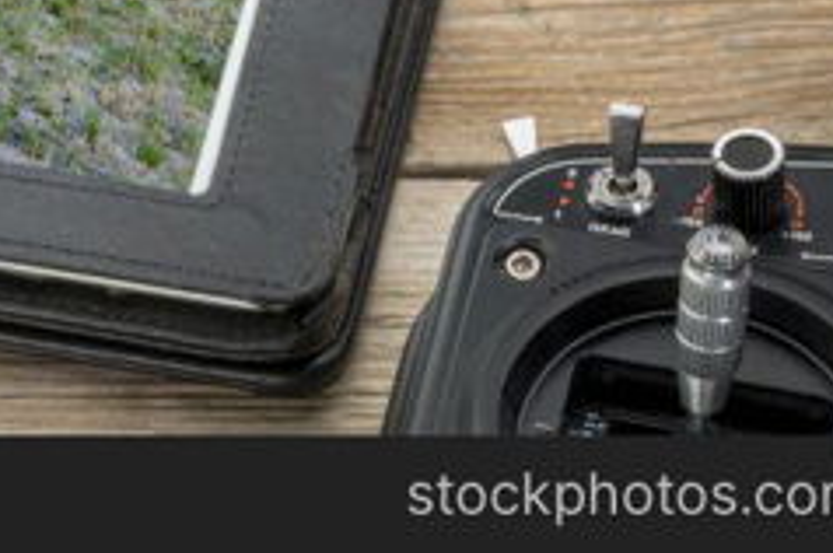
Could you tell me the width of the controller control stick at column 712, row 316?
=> ~0.8 centimeters
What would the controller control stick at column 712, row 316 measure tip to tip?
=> ~2.6 centimeters
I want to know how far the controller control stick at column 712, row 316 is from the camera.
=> ~78.8 centimeters
